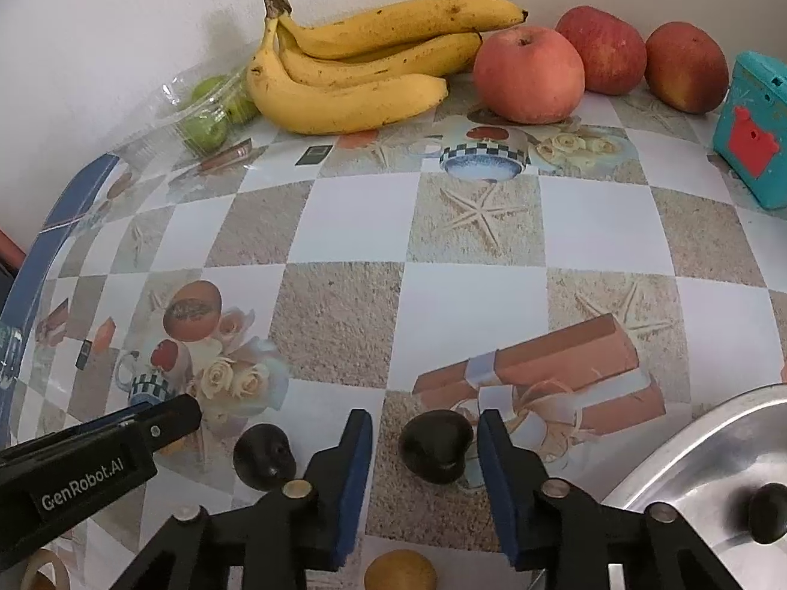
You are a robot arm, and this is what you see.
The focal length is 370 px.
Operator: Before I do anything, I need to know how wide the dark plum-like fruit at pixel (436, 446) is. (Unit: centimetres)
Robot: 2.6
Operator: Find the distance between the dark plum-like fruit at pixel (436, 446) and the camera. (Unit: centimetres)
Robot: 12.3
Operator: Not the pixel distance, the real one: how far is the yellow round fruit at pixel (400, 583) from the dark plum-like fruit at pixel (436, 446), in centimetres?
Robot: 5.1
